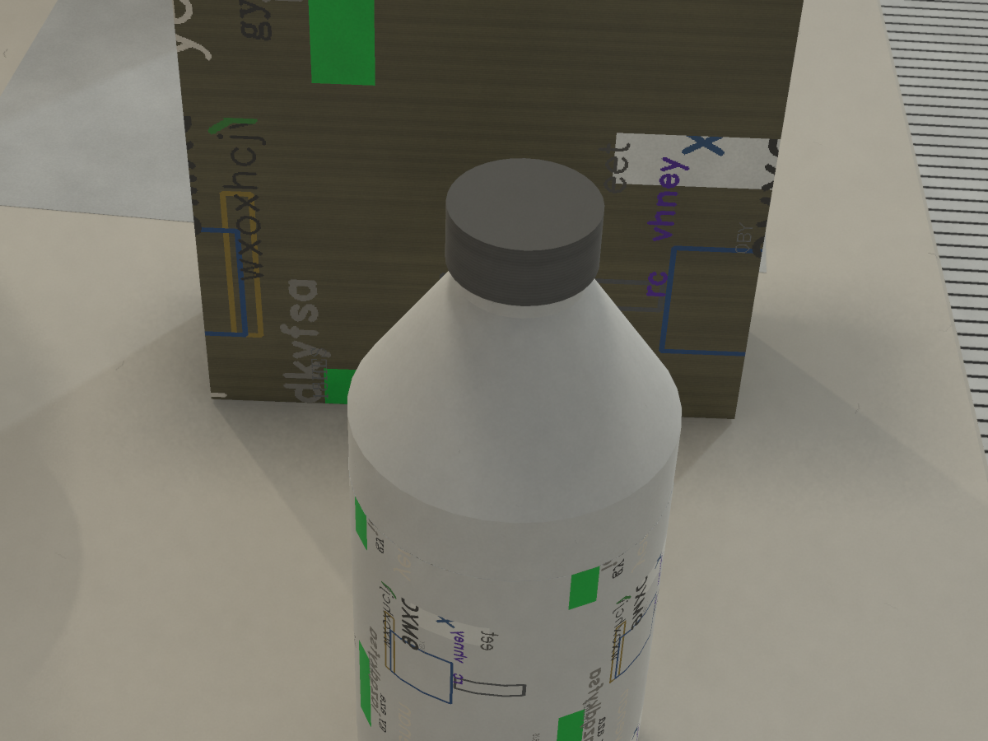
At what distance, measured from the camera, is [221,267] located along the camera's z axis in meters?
0.500

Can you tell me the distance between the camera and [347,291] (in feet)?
1.657

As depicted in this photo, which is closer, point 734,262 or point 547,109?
point 547,109

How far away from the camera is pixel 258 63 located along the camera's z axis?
0.456m

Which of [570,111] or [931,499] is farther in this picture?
[931,499]

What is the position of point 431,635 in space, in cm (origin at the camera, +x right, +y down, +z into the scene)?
(-1.3, 5.5, 36.5)

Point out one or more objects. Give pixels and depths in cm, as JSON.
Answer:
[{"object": "bottle", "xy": [510, 482], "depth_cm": 33.7}]

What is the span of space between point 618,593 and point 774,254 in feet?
0.858

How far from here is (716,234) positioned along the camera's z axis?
1.604ft

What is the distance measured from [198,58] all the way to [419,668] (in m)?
0.177

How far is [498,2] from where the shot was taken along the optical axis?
443 mm

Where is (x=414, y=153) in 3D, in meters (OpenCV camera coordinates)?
(-0.021, -0.059, 0.473)

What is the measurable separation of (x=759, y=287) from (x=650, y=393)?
0.242 m

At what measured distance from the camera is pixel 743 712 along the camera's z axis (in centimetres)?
45.0

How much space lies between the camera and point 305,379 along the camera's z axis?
527 millimetres

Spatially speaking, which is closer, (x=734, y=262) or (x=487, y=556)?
(x=487, y=556)

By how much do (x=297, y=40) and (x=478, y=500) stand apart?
0.543 ft

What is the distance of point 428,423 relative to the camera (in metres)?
0.340
